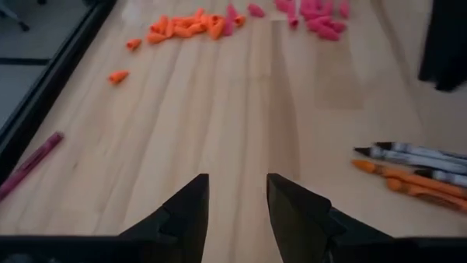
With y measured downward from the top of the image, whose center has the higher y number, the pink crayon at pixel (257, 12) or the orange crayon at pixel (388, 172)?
the orange crayon
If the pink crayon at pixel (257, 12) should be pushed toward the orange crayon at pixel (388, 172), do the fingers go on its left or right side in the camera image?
left
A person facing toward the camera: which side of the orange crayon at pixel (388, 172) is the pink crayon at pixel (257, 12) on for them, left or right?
right
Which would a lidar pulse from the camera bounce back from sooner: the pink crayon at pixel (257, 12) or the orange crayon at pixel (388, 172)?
the orange crayon
